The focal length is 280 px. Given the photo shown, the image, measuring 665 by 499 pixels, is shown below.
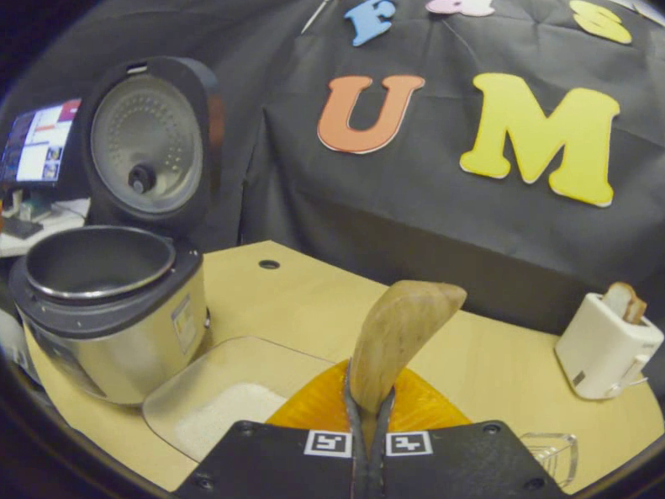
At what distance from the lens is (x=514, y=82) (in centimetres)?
43.8

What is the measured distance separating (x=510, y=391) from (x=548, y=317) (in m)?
0.305

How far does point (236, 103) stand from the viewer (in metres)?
0.844

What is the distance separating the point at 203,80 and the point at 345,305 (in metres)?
0.497

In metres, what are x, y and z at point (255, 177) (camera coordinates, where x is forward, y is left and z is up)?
(0.987, 0.297, 0.307)

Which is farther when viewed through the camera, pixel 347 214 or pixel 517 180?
pixel 347 214

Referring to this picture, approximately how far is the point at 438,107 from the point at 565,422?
2.645ft

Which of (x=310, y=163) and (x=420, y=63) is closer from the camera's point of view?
(x=420, y=63)

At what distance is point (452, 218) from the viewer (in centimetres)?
59.4

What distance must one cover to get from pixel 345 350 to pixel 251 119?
94.2 centimetres

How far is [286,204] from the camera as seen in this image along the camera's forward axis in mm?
966

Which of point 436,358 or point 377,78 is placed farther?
point 377,78

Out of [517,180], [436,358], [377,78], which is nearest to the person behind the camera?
[436,358]

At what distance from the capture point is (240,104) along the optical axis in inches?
33.59

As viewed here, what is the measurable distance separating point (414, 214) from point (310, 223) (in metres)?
0.354

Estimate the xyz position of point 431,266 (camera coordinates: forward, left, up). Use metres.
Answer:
(0.650, -0.245, -0.045)

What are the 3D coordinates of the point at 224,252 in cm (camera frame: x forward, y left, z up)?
(77.0, 31.8, -0.5)

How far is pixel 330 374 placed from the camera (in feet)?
0.397

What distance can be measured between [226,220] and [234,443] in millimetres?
1057

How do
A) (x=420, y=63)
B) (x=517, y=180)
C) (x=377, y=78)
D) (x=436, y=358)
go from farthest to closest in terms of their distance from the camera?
(x=377, y=78), (x=420, y=63), (x=517, y=180), (x=436, y=358)

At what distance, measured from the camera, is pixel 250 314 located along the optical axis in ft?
1.520

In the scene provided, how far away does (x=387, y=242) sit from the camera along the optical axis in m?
0.719

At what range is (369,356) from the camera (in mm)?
96
